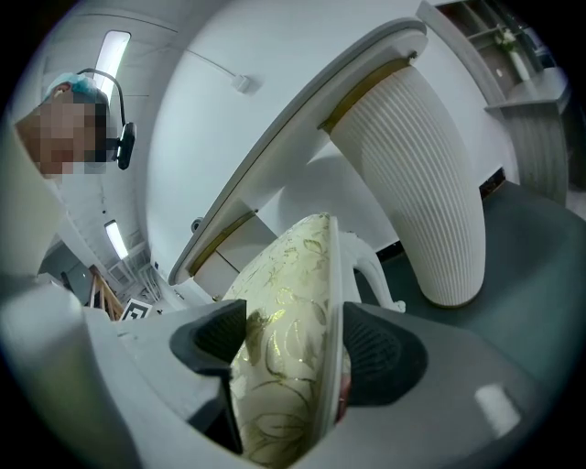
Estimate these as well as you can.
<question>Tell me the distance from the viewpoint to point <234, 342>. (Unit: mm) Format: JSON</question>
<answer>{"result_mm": 73}</answer>
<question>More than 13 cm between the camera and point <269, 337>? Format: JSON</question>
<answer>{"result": false}</answer>
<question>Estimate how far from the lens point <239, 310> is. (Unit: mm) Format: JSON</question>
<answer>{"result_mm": 79}</answer>
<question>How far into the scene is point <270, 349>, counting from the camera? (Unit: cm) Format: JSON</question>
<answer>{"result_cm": 7.3}</answer>
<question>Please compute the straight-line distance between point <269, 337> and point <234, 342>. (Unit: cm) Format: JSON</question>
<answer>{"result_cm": 2.4}</answer>
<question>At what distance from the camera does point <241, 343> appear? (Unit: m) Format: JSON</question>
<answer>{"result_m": 0.081}</answer>
